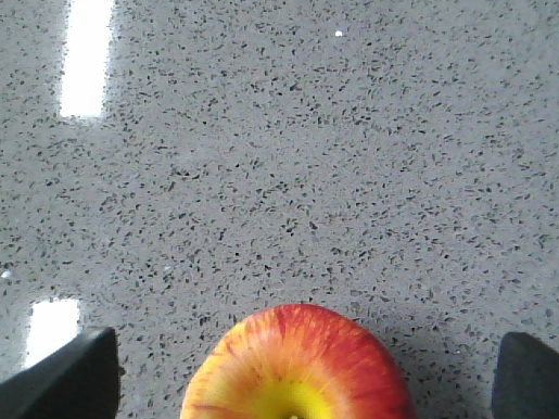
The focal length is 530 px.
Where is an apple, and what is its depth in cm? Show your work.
Position in the image: (299, 415)
Edge pixels: (181, 408), (413, 408)
Span in the image = 413 - 181 = 232 px
True span: about 6.5 cm
Distance from the camera = focal length * true span / span in the image = 530 * 6.5 / 232 = 14.8 cm
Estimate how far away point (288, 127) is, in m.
0.255
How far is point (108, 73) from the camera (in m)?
0.275
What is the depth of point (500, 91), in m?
0.253
